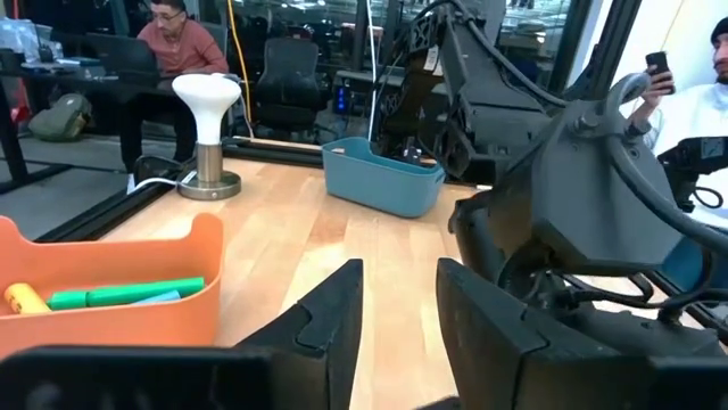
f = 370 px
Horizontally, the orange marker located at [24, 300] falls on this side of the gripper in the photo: left
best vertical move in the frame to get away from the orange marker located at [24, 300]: up
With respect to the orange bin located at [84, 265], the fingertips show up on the right side of the frame.
